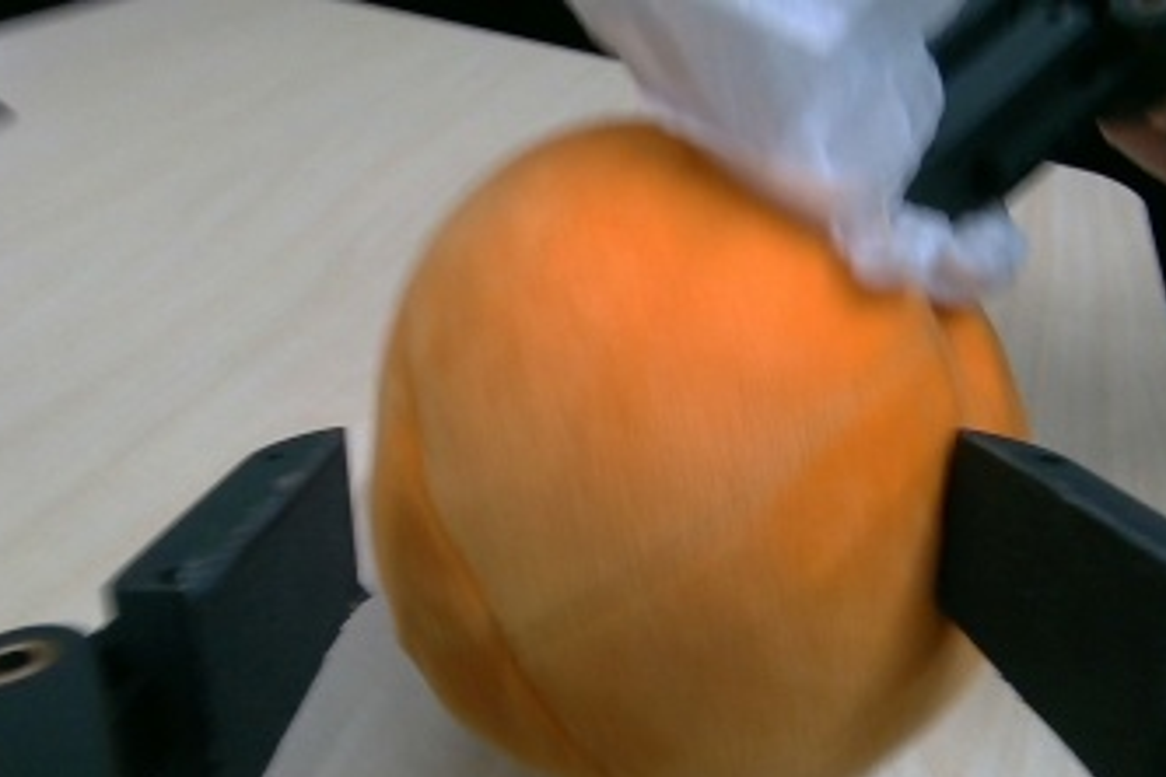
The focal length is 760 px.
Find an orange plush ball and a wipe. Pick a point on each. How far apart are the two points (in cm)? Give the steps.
Orange plush ball: pixel (674, 411), depth ≈ 8.6 cm
Wipe: pixel (793, 82), depth ≈ 9.4 cm
Offset in the image plane ≈ 4.4 cm
Depth offset = 9.4 - 8.6 = 0.8 cm
Distance = √(offset in the image plane² + depth offset²) = √(4.4² + 0.8²) = 4.5 cm
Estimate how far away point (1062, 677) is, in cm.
7.5
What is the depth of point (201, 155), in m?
0.333
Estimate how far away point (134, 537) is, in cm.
18.8
